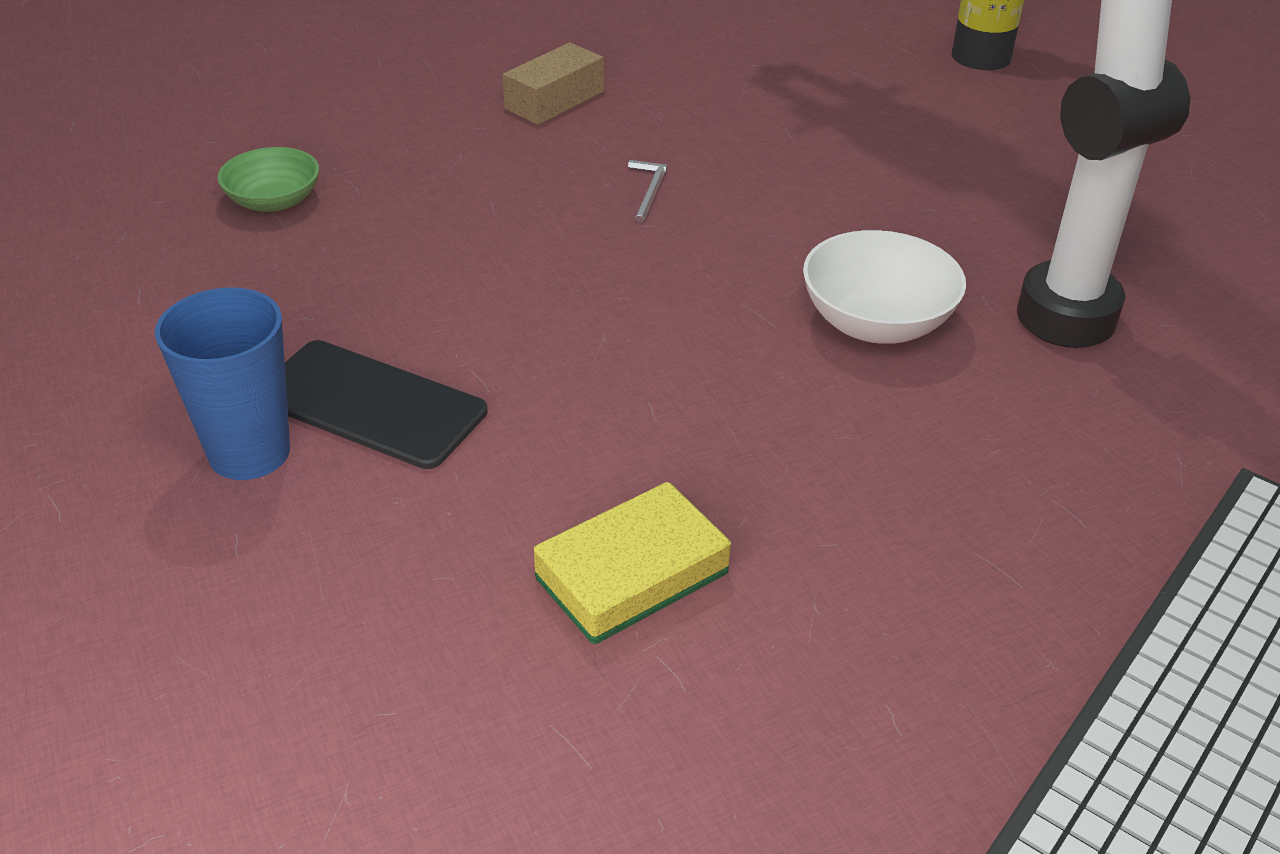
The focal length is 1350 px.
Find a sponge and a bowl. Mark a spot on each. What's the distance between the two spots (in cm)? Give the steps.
Sponge: at (631, 561), depth ≈ 80.3 cm
Bowl: at (883, 285), depth ≈ 105.4 cm
Difference in the image plane ≈ 27.3 cm
Depth difference = 105.4 − 80.3 = 25.1 cm
Straight-line distance = √(difference in the image plane² + depth difference²) = √(27.3² + 25.1²) = 37.1 cm
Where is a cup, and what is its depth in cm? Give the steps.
Pixel: (234, 386)
Edges: (203, 291), (279, 466)
Apparent size = √((279 − 203)² + (466 − 291)²) = 191 px
Actual size ≈ 12.3 cm
Distance = focal length × actual size ÷ apparent size = 1350 × 12.3 ÷ 191 = 86.9 cm
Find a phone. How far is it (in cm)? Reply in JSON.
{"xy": [379, 404], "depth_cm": 93.8}
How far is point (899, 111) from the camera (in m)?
1.28
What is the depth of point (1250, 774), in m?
0.71
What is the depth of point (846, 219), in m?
1.14
